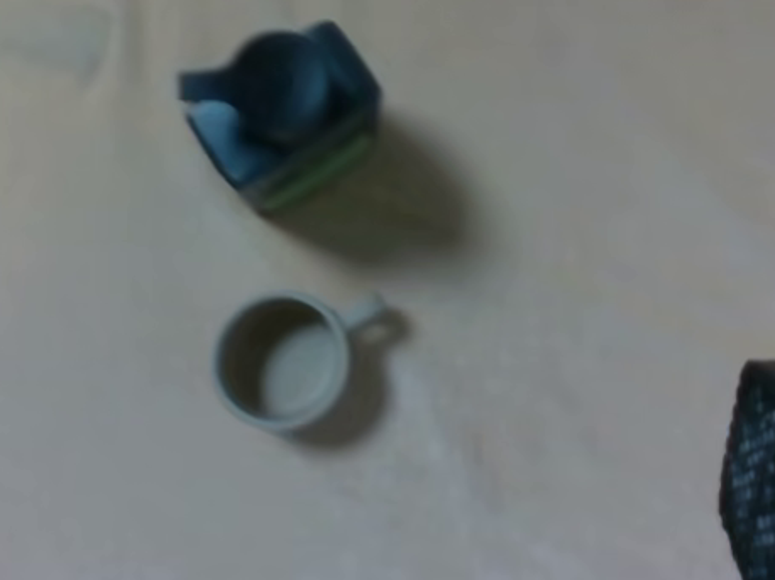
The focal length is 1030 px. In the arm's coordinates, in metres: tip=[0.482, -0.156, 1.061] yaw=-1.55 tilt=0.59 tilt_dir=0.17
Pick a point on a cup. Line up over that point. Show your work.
Cup: pixel (285, 361)
Going straight down, the gripper lands at: (348, 389)
Offset right in the picture ≈ -0.027 m
Offset up in the picture ≈ 0.012 m
Picture right, in the arm's axes = (cos(yaw), sin(yaw)) = (cos(-1.55), sin(-1.55)) = (0.021, -1.000)
Picture up, in the arm's axes = (-sin(yaw), cos(yaw)) = (1.000, 0.021)
Move = offset right × picture right + offset up × picture up = -0.027 × (0.021, -1.000) + 0.012 × (1.000, 0.021) = (0.011, 0.027) m
Goal = tip + move = (0.482, -0.156) + (0.011, 0.027) = (0.493, -0.129) m
Length of the move = √(0.011² + 0.027²) = 0.029 m
Lined up already (within 0.02 m)? 0.029 ≥ 0.02, so no
